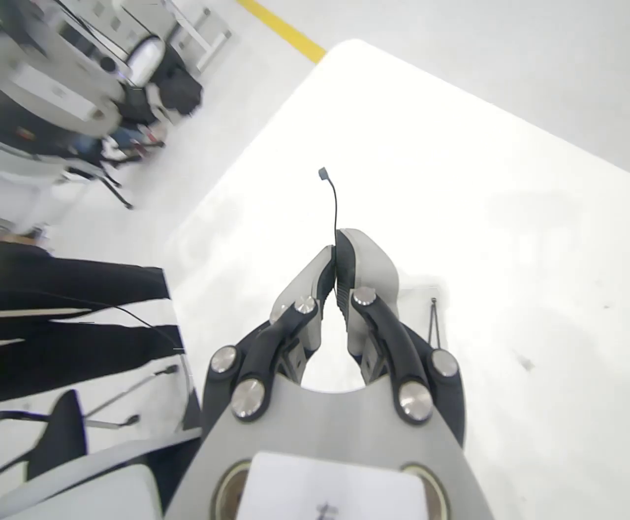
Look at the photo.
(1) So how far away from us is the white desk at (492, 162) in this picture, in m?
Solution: About 0.244 m.
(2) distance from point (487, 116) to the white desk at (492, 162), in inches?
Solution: About 2.4 in.
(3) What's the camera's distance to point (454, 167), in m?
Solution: About 0.262 m.
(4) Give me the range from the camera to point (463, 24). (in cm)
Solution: About 102.6 cm.
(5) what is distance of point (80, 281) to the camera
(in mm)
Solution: About 636 mm.
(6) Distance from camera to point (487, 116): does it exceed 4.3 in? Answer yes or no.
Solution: Yes.
